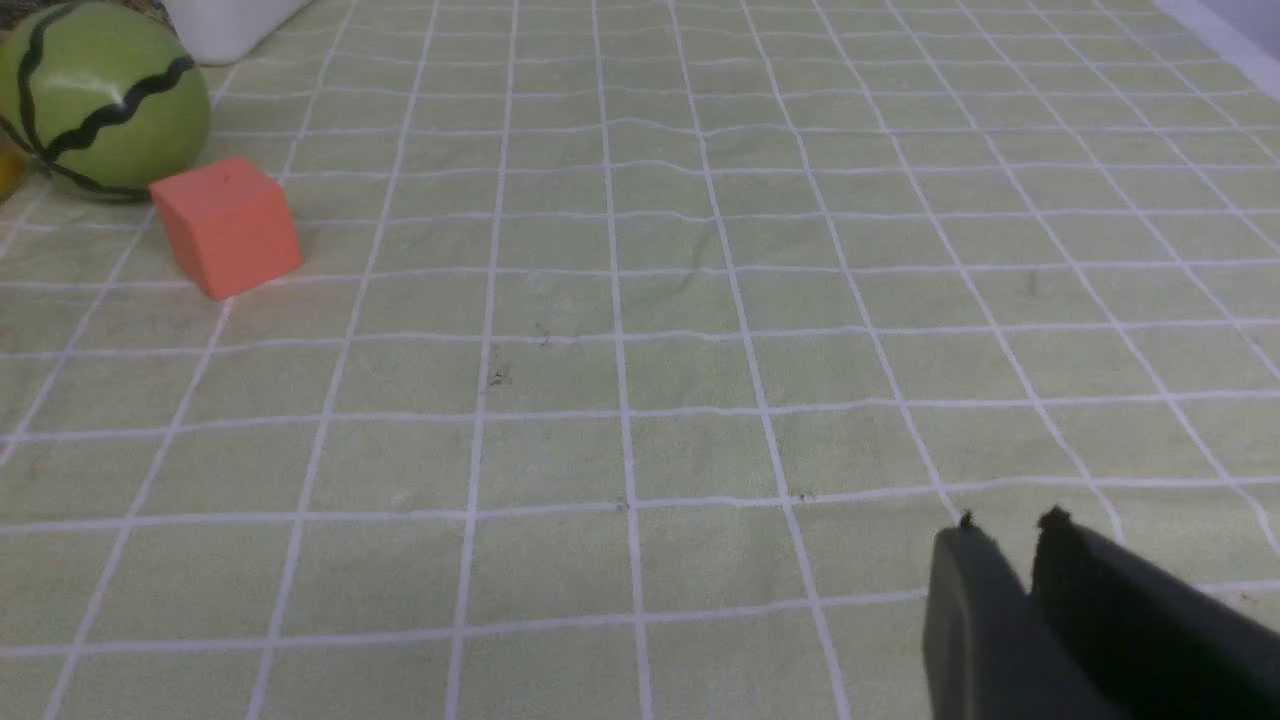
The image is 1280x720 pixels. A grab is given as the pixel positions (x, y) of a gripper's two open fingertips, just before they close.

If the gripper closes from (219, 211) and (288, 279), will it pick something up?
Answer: Yes

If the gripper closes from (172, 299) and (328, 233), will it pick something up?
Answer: Yes

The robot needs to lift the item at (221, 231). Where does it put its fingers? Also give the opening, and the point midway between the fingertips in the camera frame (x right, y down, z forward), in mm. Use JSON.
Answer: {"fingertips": [[160, 277], [304, 222]], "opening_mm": 60, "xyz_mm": [-171, -51, 368]}

